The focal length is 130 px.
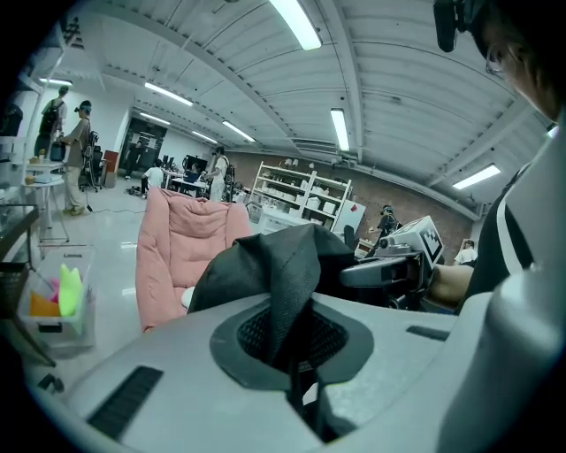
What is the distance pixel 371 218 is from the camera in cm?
333.4

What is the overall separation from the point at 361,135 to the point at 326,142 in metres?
1.082

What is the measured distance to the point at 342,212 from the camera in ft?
10.462

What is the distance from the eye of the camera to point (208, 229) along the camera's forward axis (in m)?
0.779

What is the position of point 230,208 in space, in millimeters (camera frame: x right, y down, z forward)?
(-393, -128, 919)

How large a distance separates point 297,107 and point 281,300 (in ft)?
11.034

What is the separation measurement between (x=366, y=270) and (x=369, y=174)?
4197 millimetres

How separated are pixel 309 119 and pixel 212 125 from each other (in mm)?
3778

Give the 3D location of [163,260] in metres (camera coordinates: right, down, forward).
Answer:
(-0.574, 0.163, 0.491)

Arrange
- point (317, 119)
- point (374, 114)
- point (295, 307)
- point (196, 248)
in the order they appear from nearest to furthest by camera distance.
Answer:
point (295, 307) < point (196, 248) < point (374, 114) < point (317, 119)

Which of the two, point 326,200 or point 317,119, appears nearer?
point 317,119

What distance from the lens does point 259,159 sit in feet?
15.516

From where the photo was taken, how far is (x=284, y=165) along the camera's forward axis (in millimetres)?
4207

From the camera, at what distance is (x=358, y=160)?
3.193 meters

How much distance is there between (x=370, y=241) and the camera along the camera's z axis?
3.234 metres

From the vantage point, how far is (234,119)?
3338 mm

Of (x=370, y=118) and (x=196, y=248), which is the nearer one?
(x=196, y=248)

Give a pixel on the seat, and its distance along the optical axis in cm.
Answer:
[178,243], 62.7 cm
